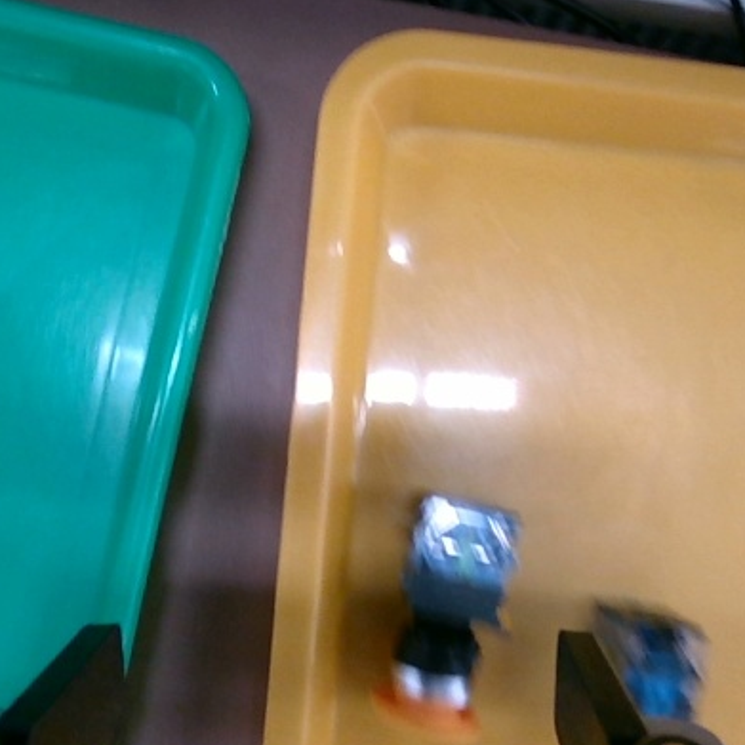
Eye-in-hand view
Prompt: For the next grasp on the yellow tray seen at x=667, y=309, shift left or shift right? Reply in plain English.
Response: Right, that's it.

Prompt: How far does the hand have to reach forward to get level with the yellow tray seen at x=667, y=309? Reply in plain English.
Response: Roughly 5.4 in.

Prompt: Fingertips to the green tray seen at x=20, y=166, what's the distance? Reply in plain English.
Response: Looks like 8.7 in.

Prompt: Which direction, up or down in its own view, must the hand go to point right at the yellow tray seen at x=667, y=309? Reply in plain English.
Response: The gripper should go up.

